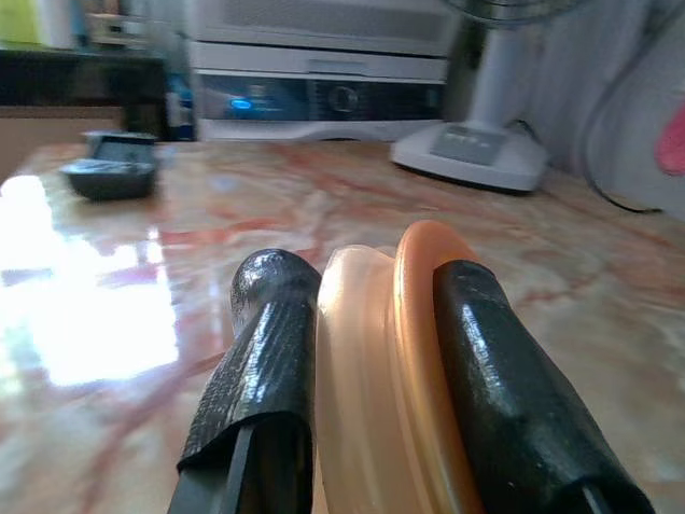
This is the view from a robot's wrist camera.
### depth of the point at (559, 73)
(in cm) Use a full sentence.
Measured from the camera, the point at (559, 73) is 78.2 centimeters away.

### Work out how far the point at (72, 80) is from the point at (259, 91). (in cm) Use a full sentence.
Measured in 3D, the distance from the point at (72, 80) to the point at (259, 91) is 35.5 centimeters.

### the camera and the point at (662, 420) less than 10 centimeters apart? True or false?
false

